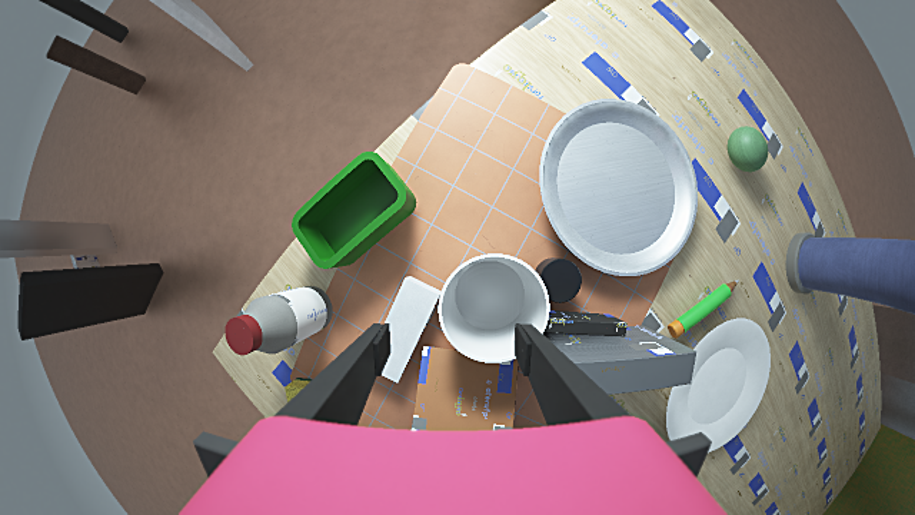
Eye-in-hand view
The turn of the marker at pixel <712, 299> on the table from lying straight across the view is 28°.
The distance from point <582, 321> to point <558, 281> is 4 centimetres.
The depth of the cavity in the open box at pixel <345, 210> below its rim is 4 centimetres.
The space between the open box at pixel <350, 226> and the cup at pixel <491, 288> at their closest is 7 centimetres.
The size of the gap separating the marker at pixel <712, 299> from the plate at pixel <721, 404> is 2 centimetres.
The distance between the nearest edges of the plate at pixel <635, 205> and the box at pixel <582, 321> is 4 centimetres.
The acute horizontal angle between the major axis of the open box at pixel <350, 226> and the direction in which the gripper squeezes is 39°.
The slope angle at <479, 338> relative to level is 84°.
